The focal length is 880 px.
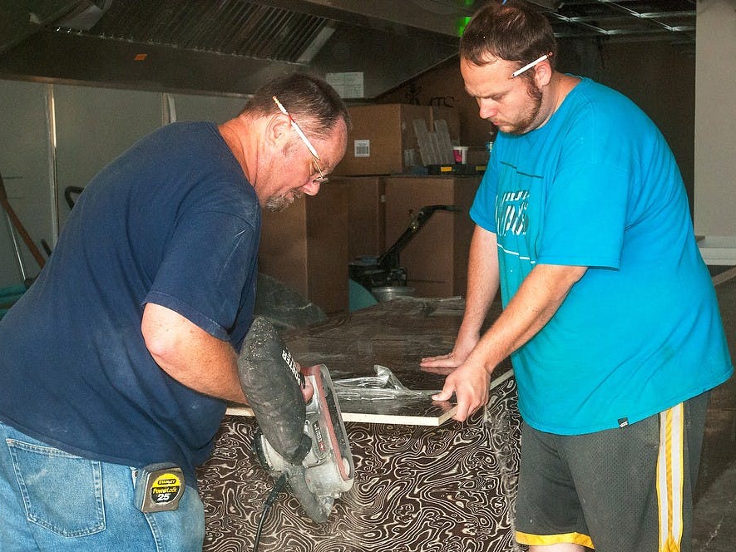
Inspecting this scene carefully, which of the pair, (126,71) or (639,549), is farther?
(126,71)

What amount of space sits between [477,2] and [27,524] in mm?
3387

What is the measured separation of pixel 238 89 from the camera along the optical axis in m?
4.77

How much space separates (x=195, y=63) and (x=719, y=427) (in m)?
2.92

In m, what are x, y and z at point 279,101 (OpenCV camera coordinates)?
(-0.15, -0.29, 1.48)

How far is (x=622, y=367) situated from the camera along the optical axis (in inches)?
67.2

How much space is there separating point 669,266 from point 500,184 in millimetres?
434

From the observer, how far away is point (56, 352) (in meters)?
1.32

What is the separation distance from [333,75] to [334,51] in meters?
0.22

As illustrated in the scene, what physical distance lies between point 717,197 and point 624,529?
184 inches

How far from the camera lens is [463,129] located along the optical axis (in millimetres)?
6868

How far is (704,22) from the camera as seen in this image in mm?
5853

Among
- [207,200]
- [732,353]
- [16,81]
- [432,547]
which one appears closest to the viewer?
[207,200]

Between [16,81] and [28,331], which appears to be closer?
[28,331]

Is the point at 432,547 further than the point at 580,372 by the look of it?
Yes

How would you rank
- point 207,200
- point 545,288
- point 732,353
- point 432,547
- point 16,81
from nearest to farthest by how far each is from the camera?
point 207,200, point 545,288, point 432,547, point 732,353, point 16,81

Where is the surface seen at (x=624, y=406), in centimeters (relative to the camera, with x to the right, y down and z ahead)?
(49, 25, 170)

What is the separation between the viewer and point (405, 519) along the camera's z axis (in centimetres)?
211

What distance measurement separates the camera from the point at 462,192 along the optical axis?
5335 millimetres

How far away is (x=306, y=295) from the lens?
4337 millimetres

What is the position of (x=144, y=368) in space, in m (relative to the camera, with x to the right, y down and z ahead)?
(-0.34, 0.14, 1.33)

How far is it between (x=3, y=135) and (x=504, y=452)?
277 centimetres

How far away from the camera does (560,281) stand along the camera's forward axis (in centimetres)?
163
